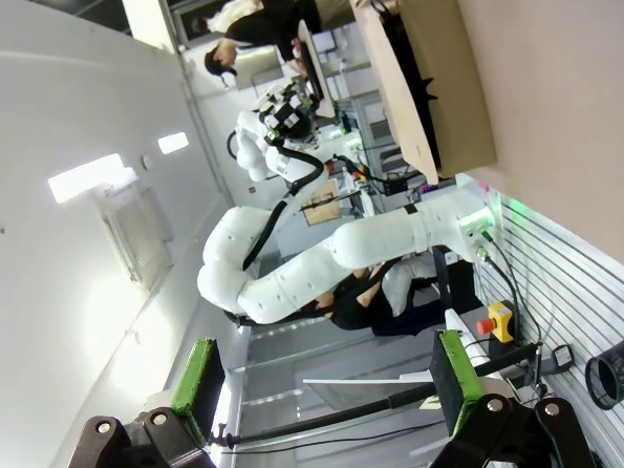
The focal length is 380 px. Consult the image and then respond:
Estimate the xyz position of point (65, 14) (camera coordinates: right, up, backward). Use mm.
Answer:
(-2120, 1944, -2414)

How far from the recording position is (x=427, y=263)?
2871 mm

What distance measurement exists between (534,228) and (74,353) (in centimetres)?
223.4

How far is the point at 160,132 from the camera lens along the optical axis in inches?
158.82

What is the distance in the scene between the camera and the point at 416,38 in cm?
42.4

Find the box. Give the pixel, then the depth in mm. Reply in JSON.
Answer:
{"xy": [429, 82], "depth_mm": 445}

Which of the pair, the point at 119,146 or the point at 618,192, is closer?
the point at 618,192

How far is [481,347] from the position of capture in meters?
0.924

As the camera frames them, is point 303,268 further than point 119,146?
No

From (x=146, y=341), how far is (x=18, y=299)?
1.186 metres

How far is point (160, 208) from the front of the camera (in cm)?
348.3

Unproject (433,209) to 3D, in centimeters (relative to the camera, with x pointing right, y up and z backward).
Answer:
(28.5, 5.9, -86.1)

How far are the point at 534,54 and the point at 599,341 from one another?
1.584 ft

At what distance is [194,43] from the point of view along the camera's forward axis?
5185 millimetres

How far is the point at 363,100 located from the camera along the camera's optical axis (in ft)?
8.016

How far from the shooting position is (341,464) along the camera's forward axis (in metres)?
2.923

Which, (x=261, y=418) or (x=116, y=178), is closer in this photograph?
(x=116, y=178)

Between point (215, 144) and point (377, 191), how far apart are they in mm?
3764
